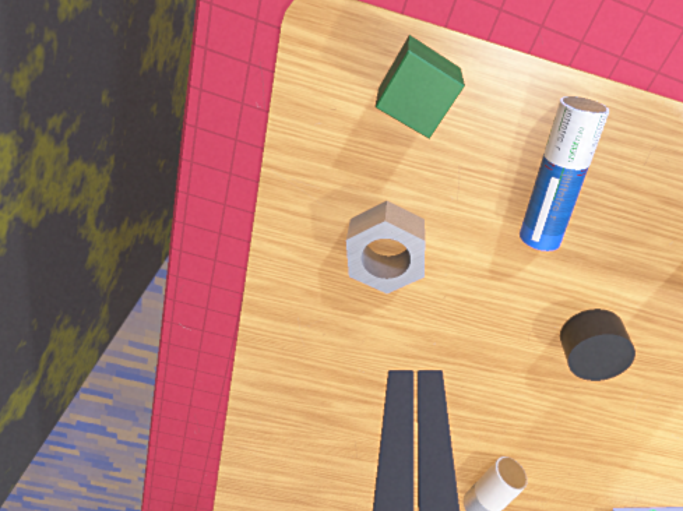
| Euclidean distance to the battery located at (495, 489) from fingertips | 28.4 centimetres |
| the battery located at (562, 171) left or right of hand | Right |
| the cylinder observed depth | 29.5 centimetres |
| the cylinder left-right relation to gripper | Right |
